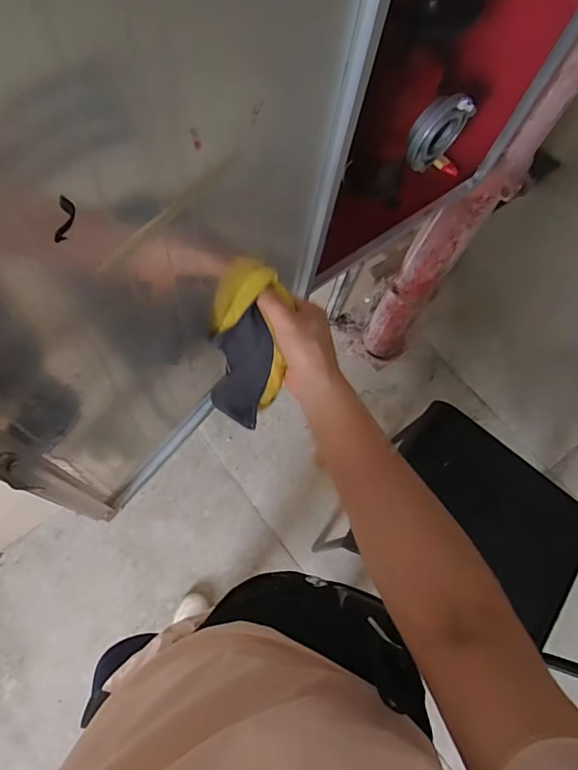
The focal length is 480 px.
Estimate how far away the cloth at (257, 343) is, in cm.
47.3
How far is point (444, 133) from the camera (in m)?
0.625
